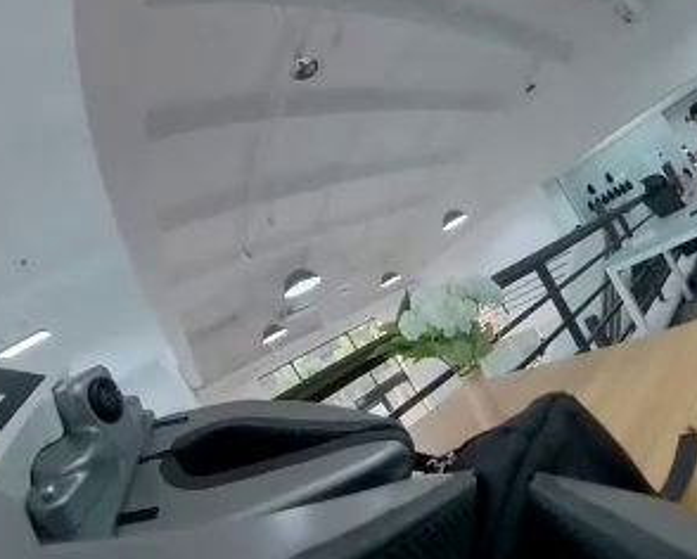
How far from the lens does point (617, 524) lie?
53mm

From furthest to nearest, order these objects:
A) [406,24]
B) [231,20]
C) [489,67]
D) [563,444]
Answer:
1. [489,67]
2. [406,24]
3. [231,20]
4. [563,444]

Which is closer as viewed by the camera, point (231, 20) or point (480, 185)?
point (231, 20)

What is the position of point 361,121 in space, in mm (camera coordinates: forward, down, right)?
(4423, -1936, 75)

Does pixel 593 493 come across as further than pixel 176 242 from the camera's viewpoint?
No

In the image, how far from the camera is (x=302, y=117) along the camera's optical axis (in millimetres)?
3984

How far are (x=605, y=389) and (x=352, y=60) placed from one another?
3.866 metres

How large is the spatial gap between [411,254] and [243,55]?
13.749 ft

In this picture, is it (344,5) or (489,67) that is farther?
(489,67)

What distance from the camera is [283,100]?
12.008ft

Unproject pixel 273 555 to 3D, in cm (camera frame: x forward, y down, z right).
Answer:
(6.3, 5.2, -1.9)

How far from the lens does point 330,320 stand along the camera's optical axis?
6346 millimetres

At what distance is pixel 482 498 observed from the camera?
3.66 inches

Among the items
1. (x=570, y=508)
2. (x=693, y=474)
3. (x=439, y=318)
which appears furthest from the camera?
(x=439, y=318)

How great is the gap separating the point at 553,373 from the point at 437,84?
4.525m

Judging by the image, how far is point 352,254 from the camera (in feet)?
21.280

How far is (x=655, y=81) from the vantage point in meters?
3.378

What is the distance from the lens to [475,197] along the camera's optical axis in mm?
5881

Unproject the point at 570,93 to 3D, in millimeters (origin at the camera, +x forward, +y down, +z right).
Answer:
(4428, -2980, 3108)

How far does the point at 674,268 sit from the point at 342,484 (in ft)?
10.472

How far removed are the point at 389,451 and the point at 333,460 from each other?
0.064 feet

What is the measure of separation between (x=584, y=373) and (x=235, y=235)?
5009 millimetres

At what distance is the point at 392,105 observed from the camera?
4.320 m
